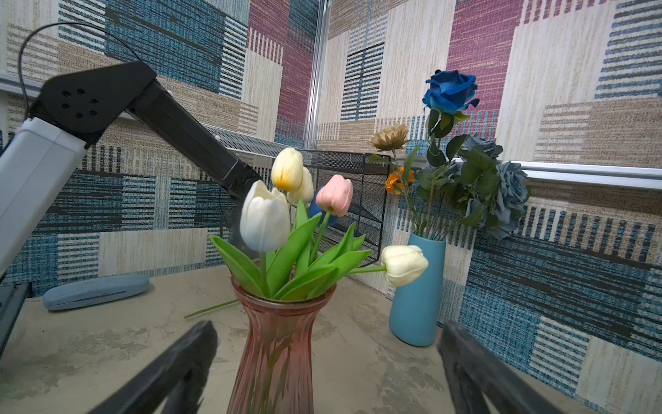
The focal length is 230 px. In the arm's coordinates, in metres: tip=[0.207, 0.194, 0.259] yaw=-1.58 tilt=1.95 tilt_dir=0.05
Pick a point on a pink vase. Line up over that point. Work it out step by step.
Pink vase: at (283, 341)
Going straight down, the gripper lands: below the picture
Gap right in the picture: about -0.026 m
Gap up in the picture: about 0.101 m
Picture right, in the arm's axes = (cos(yaw), sin(yaw)) = (cos(-1.58), sin(-1.58)) = (-0.009, -1.000)
Picture up, in the arm's axes = (-sin(yaw), cos(yaw)) = (1.000, -0.009)
Move = gap right * picture right + gap up * picture up = -0.026 * (-0.009, -1.000) + 0.101 * (1.000, -0.009) = (0.101, 0.025) m
New position = tip + move = (0.207, 0.194) + (0.101, 0.025) = (0.308, 0.219) m
Distance to move = sqrt(0.101^2 + 0.025^2) = 0.104 m
Lined up before moving (within 0.02 m)? 0.104 >= 0.02, so no
